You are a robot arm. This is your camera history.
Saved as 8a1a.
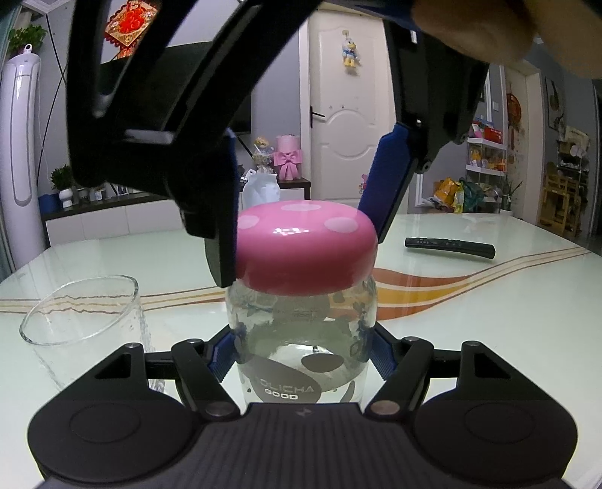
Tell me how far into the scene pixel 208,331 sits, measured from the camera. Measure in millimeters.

222 millimetres.

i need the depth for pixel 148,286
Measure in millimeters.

313 millimetres.

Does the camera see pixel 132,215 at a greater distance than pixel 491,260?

Yes.

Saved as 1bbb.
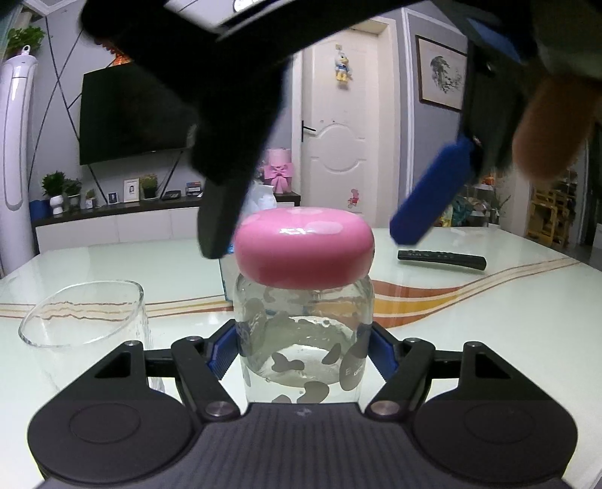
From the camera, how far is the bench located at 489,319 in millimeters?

239 millimetres.

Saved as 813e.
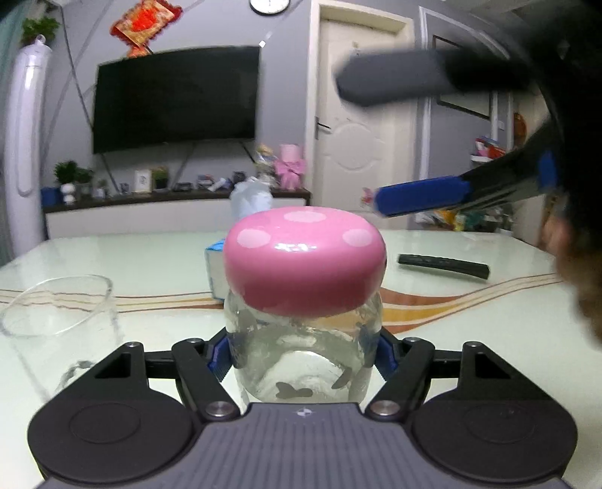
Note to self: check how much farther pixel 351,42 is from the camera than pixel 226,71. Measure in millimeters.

431 millimetres.

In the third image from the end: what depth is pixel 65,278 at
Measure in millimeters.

330 millimetres.

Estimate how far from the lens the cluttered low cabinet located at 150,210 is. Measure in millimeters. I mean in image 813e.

1497 millimetres.

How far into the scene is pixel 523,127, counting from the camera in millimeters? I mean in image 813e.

2525 millimetres.

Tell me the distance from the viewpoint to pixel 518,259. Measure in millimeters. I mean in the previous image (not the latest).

446 millimetres.

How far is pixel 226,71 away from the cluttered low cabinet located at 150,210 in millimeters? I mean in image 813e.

1063 millimetres.

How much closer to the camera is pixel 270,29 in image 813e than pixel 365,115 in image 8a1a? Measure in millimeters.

707 millimetres.

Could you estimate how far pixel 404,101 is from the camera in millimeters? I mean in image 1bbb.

2238 millimetres.

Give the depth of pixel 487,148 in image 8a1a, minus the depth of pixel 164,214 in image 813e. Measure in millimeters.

998 millimetres.

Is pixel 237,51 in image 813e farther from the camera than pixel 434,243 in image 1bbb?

Yes.

